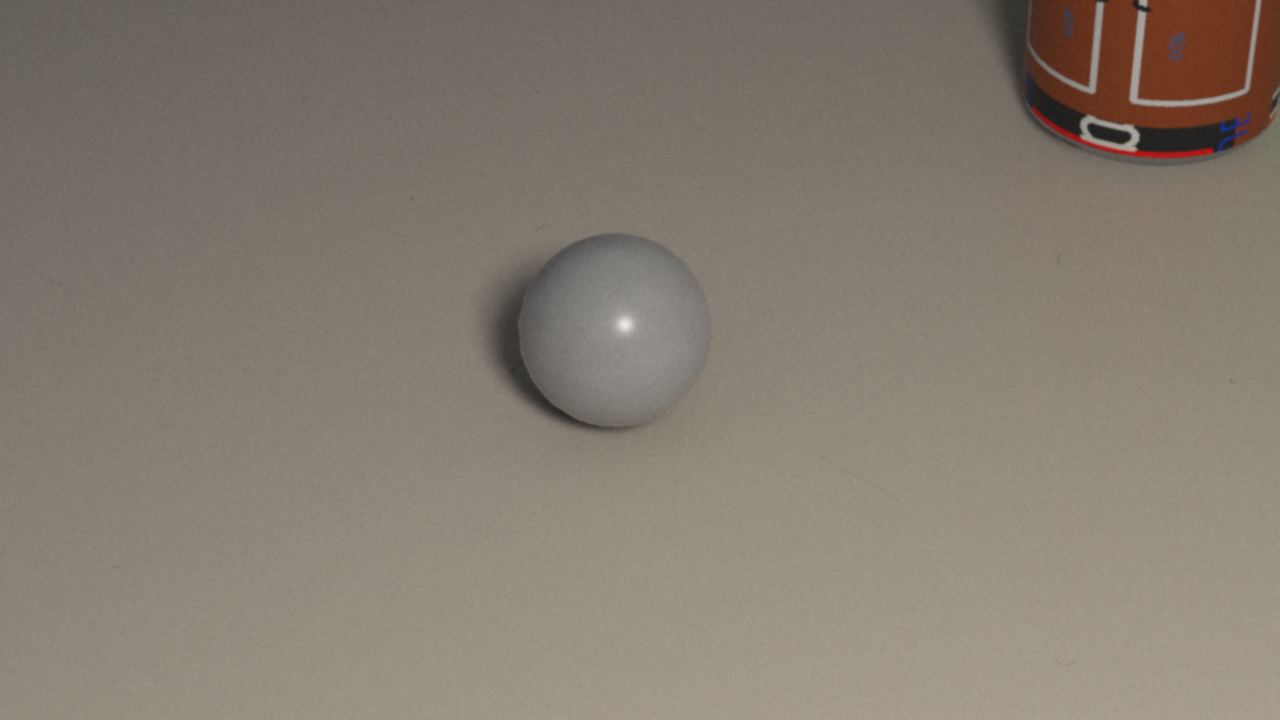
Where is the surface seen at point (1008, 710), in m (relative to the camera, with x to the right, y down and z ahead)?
(0.072, 0.068, 0.511)

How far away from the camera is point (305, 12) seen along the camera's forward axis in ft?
2.44

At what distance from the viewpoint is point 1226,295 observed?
24.46 inches

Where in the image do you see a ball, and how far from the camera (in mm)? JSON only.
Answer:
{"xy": [615, 330], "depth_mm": 558}

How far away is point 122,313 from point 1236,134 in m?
0.28

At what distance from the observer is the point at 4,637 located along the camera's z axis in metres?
0.54

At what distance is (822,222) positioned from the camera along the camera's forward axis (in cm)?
65.0

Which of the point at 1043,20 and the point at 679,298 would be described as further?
the point at 1043,20

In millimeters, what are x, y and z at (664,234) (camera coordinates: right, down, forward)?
(6, -31, 648)

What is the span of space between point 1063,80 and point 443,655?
9.38 inches

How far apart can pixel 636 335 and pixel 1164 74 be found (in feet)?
0.56

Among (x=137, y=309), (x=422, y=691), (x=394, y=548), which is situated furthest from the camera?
(x=137, y=309)

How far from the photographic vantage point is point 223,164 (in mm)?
679

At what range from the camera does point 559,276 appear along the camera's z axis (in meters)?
0.57

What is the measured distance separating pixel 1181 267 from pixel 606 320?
15.6cm

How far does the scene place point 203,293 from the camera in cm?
63.2

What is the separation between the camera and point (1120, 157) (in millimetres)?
664

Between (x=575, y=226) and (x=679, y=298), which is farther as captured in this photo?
(x=575, y=226)
